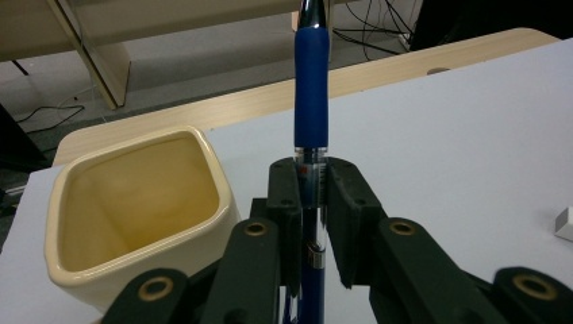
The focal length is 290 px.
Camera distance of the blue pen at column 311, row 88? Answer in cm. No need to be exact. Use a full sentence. The camera sees the blue pen at column 311, row 88 at a depth of 9 centimetres.
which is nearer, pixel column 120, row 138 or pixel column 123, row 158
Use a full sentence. Between pixel column 120, row 138 and pixel column 123, row 158, the one more in the foreground is pixel column 123, row 158.
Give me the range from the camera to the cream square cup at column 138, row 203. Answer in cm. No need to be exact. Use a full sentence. From the look of it, the cream square cup at column 138, row 203 is 20 centimetres from the camera.
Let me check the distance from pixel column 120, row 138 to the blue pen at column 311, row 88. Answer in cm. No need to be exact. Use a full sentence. The distance from pixel column 120, row 138 to the blue pen at column 311, row 88 is 37 centimetres.
